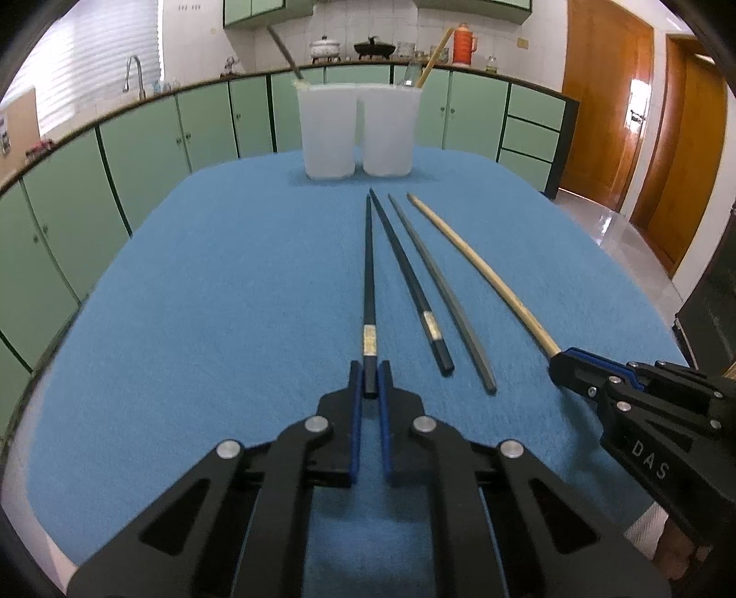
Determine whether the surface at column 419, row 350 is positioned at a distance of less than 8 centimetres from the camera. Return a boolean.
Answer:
false
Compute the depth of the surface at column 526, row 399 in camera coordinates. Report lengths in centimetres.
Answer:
12.9
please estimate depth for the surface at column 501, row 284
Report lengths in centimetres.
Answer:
18.7
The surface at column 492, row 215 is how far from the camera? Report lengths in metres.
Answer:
0.278
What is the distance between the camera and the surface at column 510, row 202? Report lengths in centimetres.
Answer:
30.9
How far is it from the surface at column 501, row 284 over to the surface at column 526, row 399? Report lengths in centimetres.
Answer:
8.8
